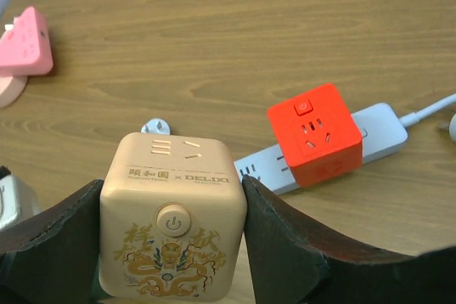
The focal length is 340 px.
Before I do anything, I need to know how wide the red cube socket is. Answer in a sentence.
Side to side, the width of the red cube socket is about 5.8 cm.
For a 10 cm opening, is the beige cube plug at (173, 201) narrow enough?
Yes.
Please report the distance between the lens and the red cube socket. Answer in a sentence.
Measured from the camera, the red cube socket is 26.4 cm away.
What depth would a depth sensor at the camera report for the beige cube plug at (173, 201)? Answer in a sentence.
The estimated depth of the beige cube plug at (173, 201) from the camera is 12.2 cm.
